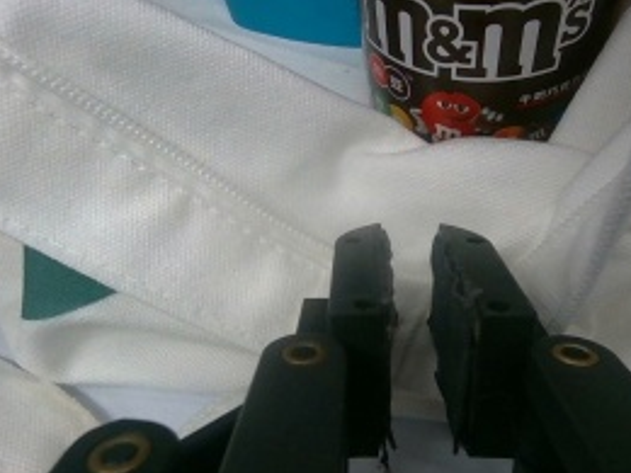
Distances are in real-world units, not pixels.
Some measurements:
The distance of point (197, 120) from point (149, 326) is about 0.048 m.
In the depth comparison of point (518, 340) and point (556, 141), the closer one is point (518, 340).
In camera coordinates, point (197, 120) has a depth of 0.116 m.
